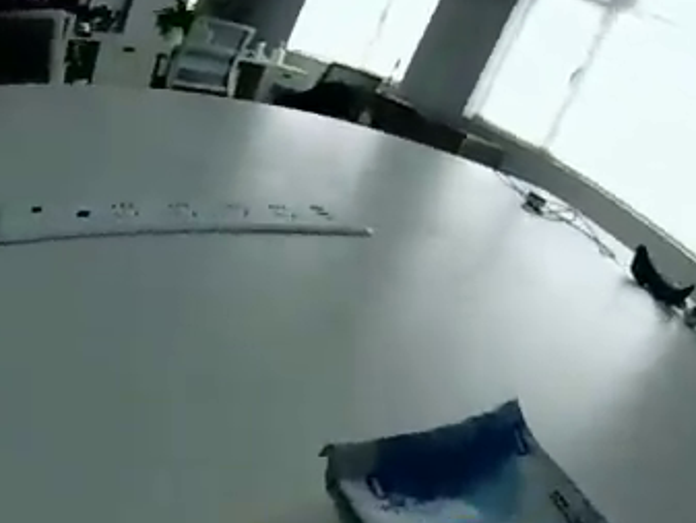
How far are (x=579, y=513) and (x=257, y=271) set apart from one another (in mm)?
210

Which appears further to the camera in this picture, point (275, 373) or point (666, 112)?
point (666, 112)

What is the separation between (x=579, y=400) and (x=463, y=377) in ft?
0.335

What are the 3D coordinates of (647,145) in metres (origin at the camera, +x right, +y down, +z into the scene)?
(1.485, -0.671, 1.792)

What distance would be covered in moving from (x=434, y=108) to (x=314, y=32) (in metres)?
1.716

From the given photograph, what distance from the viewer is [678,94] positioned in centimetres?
163.6

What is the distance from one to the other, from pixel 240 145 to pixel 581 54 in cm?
236.9

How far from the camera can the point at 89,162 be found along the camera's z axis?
319mm

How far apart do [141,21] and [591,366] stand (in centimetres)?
543.6

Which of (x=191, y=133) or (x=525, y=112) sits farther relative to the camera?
(x=525, y=112)

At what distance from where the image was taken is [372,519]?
0.107 metres

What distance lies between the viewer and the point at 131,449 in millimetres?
121

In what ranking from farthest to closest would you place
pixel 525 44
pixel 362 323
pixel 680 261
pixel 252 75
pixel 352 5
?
pixel 352 5, pixel 252 75, pixel 525 44, pixel 680 261, pixel 362 323

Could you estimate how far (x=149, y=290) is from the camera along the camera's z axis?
0.655 feet

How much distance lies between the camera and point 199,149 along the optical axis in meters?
0.432

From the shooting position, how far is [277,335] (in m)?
0.204

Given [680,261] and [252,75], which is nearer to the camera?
[680,261]

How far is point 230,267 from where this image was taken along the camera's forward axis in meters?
0.245

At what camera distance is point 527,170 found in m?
2.244

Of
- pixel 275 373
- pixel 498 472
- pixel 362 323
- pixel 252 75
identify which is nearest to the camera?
pixel 498 472

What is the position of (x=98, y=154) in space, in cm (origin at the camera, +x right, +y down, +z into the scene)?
(-22.3, -10.7, 34.2)

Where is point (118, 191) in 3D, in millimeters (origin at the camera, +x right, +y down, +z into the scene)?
(-165, -58, 285)

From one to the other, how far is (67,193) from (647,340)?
0.645m
